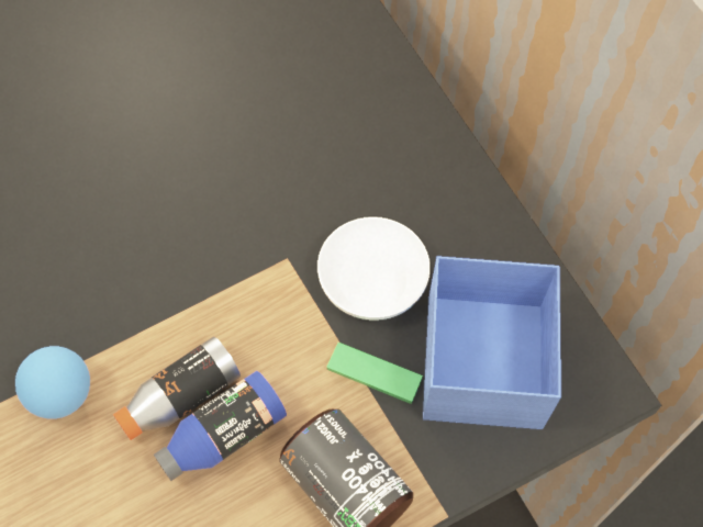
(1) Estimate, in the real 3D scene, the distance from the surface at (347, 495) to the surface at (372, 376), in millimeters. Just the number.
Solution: 151
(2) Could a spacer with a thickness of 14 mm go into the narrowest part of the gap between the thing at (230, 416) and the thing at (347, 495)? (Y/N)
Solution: Y
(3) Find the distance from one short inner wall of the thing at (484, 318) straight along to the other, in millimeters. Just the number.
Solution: 129
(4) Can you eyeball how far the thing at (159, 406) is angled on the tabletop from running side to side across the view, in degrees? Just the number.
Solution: 37
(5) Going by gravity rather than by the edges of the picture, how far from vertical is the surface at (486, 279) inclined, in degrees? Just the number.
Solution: 0
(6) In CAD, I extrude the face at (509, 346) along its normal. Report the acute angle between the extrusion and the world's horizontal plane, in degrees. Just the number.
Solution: 90
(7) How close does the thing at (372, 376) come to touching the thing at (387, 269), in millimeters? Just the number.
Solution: 30
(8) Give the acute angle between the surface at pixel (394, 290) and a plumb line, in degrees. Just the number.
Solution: 90
